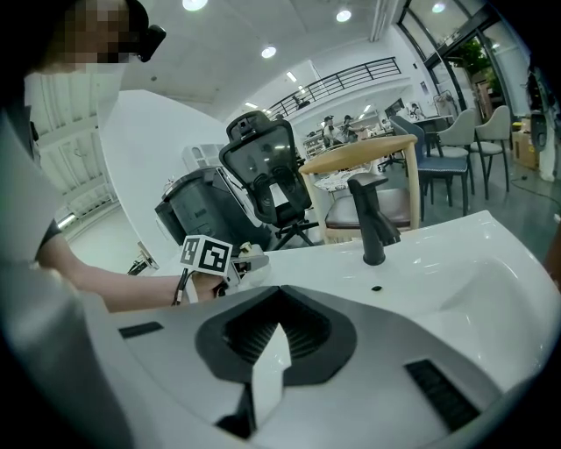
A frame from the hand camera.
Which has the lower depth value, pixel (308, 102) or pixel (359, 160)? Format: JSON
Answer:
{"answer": "pixel (359, 160)"}
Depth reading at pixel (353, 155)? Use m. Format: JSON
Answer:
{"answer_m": 0.285}
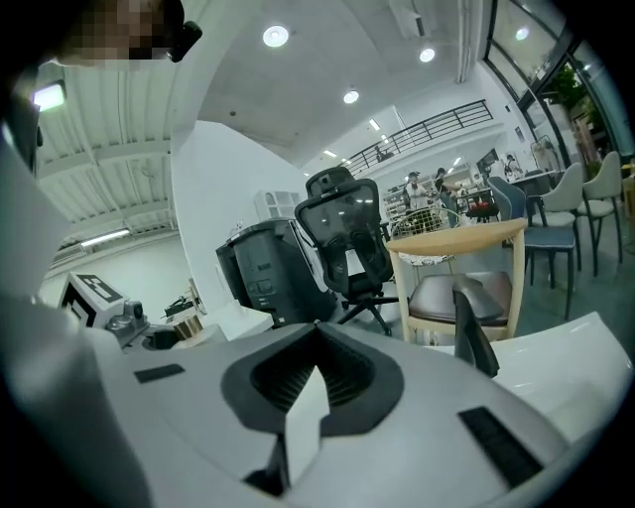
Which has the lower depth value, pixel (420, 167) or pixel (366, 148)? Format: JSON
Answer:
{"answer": "pixel (420, 167)"}
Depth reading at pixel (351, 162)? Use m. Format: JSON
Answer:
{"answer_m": 5.267}
